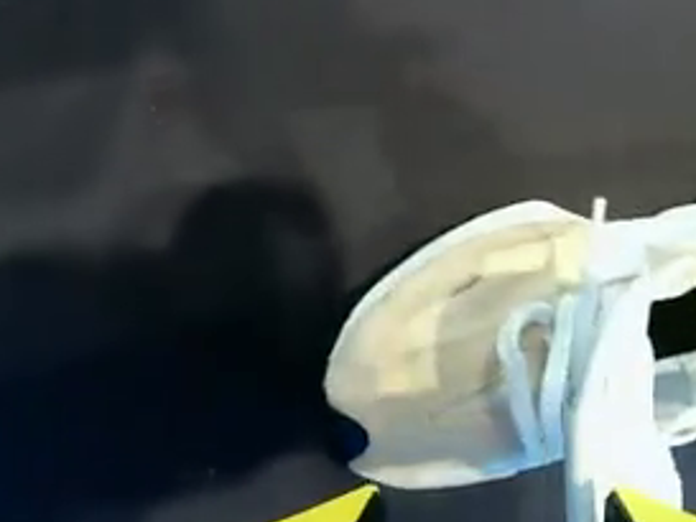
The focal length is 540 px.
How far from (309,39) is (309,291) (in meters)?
0.112

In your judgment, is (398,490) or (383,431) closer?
(383,431)

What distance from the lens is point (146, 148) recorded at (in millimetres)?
217

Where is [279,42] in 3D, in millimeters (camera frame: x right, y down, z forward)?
(-35, -97, 228)

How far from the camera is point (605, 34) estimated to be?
0.266 meters

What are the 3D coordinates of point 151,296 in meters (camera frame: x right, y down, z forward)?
(-0.084, 0.014, 0.219)

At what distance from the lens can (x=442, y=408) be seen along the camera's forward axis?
17.6 centimetres

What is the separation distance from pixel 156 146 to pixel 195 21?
0.058m

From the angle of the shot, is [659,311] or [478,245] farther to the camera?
[659,311]

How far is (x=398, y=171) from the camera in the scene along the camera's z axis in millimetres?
241

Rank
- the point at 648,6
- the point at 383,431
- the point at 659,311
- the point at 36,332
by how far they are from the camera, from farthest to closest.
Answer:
the point at 648,6, the point at 659,311, the point at 36,332, the point at 383,431

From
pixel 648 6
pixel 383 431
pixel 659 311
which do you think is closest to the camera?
pixel 383 431

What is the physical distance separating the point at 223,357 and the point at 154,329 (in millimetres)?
32

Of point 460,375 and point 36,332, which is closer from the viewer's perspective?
point 460,375

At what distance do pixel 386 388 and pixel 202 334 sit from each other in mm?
87

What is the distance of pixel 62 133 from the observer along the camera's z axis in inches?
8.22

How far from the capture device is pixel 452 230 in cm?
24.6

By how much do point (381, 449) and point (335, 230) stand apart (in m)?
0.098

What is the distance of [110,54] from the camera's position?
0.212 m

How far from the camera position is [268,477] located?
229 millimetres

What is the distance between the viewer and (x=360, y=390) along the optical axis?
0.183m

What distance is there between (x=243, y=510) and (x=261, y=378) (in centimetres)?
6.3

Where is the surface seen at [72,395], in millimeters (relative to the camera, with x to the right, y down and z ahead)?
(-125, 55, 211)
